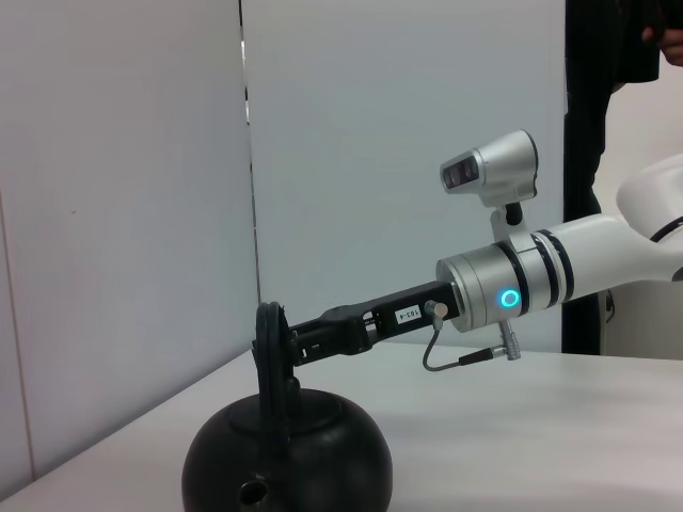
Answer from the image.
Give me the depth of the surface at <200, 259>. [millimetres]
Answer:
about 778 mm
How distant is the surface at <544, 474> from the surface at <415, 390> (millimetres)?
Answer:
about 206 mm
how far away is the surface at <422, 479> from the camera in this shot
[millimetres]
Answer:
about 502 mm
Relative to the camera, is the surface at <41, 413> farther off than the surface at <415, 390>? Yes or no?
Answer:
no
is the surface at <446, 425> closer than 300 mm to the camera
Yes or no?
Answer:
no
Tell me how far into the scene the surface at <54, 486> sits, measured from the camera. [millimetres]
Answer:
about 524 mm
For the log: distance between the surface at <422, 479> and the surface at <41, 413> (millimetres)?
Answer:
about 321 mm
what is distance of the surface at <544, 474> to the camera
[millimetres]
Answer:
about 499 mm
